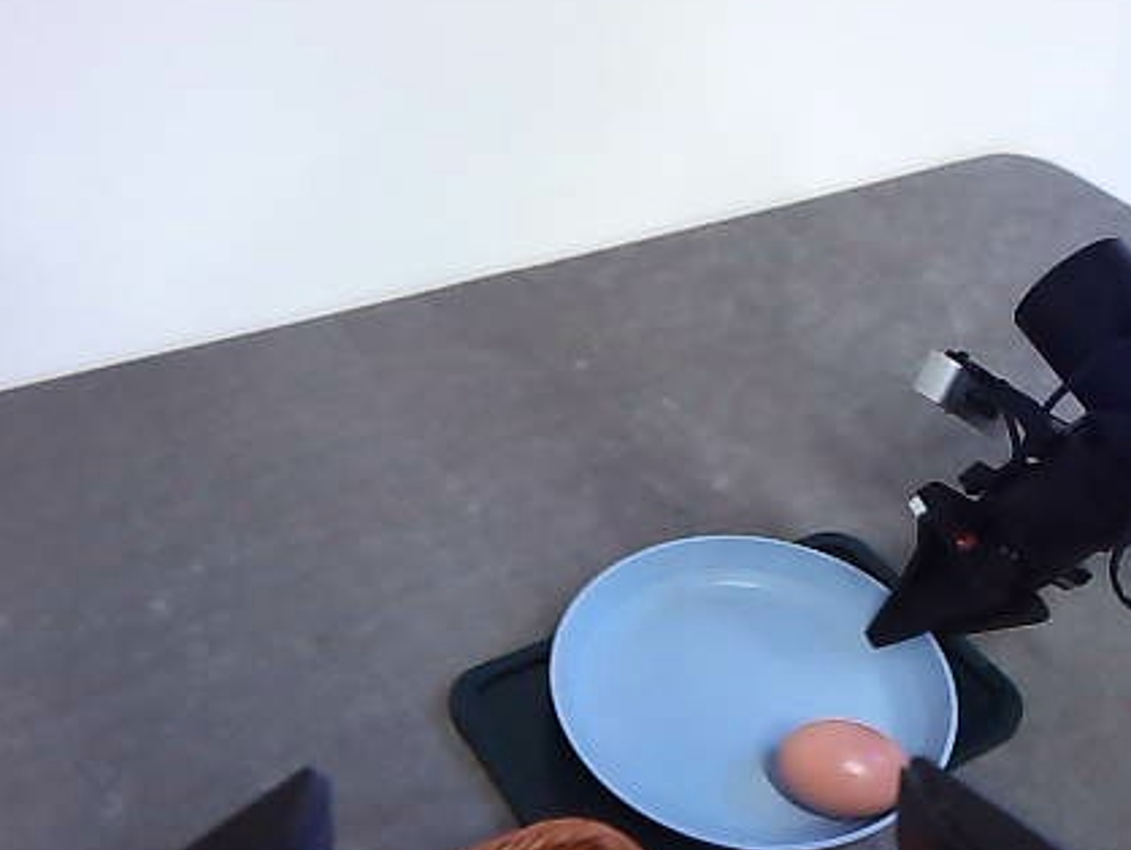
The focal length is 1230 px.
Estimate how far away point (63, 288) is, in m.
0.779
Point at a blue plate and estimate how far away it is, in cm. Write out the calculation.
Position in the image: (702, 648)
Endpoints: (553, 643), (952, 743)
Span in the image = sqrt((952 - 553)**2 + (743 - 643)**2) = 411 px
Actual span ~ 20.8 cm
Distance from the camera = focal length * actual span / span in the image = 1230 * 20.8 / 411 = 62.2 cm
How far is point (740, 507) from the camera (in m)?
0.771
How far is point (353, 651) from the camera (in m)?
0.653
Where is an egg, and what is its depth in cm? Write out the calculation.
Position in the image: (834, 764)
Endpoints: (825, 812), (851, 721)
Span in the image = sqrt((851 - 825)**2 + (812 - 721)**2) = 95 px
Actual span ~ 4.7 cm
Distance from the camera = focal length * actual span / span in the image = 1230 * 4.7 / 95 = 60.9 cm
